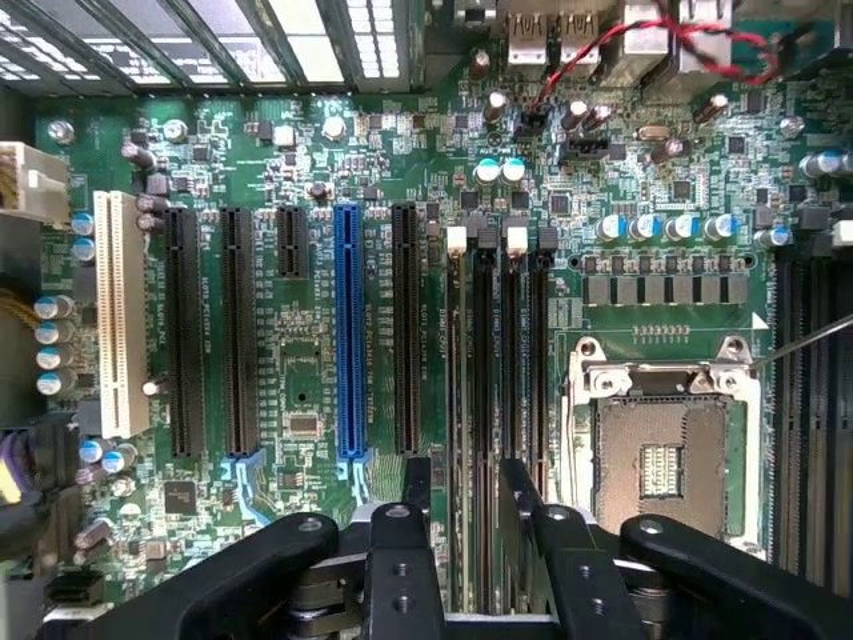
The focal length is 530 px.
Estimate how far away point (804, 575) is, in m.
0.20
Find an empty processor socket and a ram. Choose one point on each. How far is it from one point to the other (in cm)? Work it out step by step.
Empty processor socket: pixel (660, 460), depth ≈ 19.8 cm
Ram: pixel (464, 402), depth ≈ 19.6 cm
Difference across the image ≈ 7.8 cm
Depth difference = 19.8 - 19.6 = 0.2 cm
Distance = √(difference across the image² + depth difference²) = √(7.8² + 0.2²) = 7.8 cm
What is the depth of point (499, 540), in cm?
19.8
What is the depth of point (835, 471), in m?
0.20
